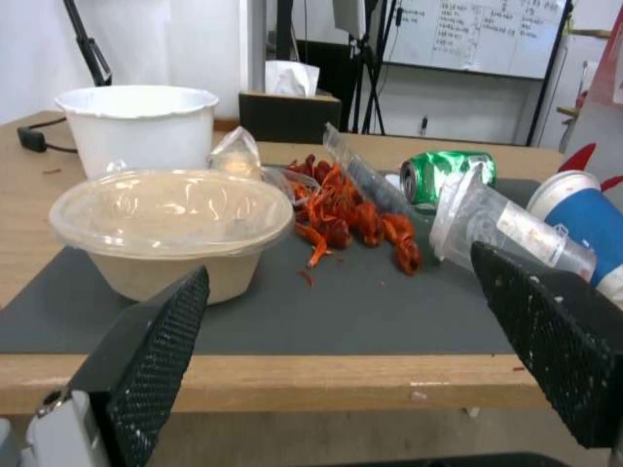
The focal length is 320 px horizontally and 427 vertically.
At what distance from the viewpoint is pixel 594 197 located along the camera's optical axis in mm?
369

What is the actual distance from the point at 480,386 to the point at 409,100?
2806 millimetres

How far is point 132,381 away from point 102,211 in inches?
11.32

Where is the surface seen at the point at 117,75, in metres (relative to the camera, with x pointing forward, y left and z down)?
(0.751, 0.463, -0.291)

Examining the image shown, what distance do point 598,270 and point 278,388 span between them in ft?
1.17

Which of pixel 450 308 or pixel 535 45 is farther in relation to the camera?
pixel 535 45

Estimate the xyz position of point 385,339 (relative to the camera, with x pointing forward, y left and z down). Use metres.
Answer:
(0.284, -0.067, 0.069)

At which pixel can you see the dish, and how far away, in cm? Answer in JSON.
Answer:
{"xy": [168, 220], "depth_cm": 34.0}

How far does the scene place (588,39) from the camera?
2512 mm

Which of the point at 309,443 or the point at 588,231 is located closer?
the point at 588,231

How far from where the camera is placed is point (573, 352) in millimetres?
74

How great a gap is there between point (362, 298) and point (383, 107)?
2675mm

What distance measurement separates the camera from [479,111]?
287.8 cm

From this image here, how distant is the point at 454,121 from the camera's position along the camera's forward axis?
2.89 meters

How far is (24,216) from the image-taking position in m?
0.40

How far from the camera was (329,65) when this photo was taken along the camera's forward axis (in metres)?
2.58

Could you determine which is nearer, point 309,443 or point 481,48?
point 309,443

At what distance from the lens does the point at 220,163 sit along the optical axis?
0.44 meters
